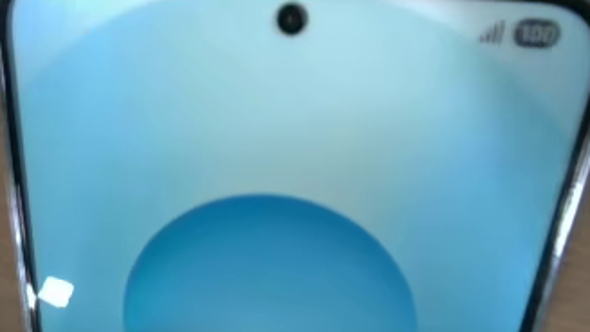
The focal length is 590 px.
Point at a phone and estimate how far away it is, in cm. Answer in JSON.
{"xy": [302, 132], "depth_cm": 6.4}
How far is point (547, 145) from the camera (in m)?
0.063
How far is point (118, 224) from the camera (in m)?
0.069
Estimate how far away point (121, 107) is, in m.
0.064
